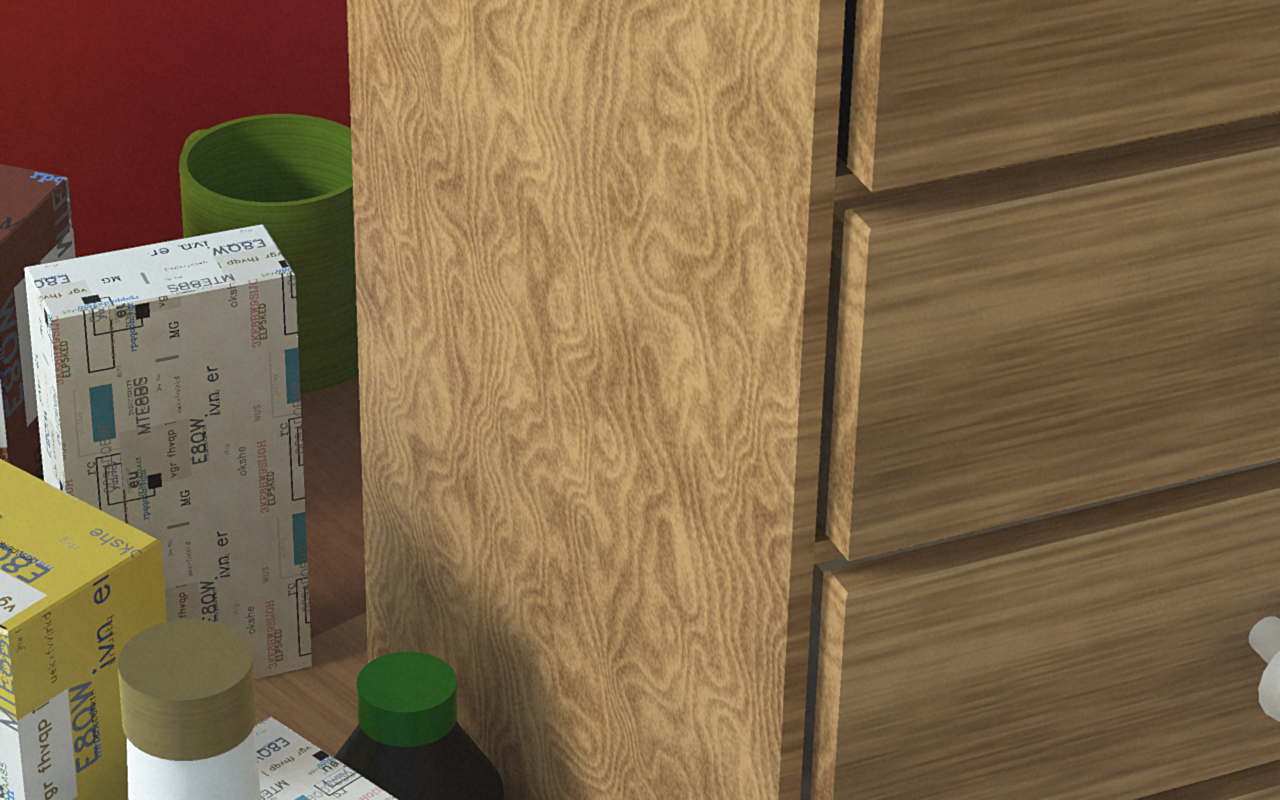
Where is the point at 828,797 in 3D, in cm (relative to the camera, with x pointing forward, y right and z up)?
(82.3, 4.6, -9.7)

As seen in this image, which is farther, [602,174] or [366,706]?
[366,706]

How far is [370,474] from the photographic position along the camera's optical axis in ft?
3.67

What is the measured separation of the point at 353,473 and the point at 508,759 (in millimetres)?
334

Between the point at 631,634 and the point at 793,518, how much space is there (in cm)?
13.3

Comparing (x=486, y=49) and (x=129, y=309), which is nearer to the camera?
(x=486, y=49)

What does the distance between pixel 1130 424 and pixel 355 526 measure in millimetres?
574

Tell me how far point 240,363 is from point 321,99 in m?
0.38

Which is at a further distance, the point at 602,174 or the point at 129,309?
the point at 129,309

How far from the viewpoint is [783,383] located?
77.3 cm

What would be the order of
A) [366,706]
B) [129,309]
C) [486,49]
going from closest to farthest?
[486,49], [366,706], [129,309]

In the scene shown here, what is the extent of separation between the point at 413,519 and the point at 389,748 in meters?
0.10

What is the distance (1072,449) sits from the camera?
79.2 centimetres

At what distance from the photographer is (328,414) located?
138.8 cm

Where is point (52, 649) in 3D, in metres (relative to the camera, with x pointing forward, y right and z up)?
(0.918, -0.161, -0.068)

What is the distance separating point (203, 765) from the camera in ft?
2.46

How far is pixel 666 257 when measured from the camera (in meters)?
0.83

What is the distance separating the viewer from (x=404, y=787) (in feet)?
3.30

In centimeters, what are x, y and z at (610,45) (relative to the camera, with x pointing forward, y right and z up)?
(83.2, -0.7, 8.8)

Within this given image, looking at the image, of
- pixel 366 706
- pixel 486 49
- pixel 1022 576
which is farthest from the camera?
pixel 366 706

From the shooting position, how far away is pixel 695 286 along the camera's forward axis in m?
0.81

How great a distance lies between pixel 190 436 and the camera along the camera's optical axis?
1.17 m

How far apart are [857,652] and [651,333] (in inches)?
4.05
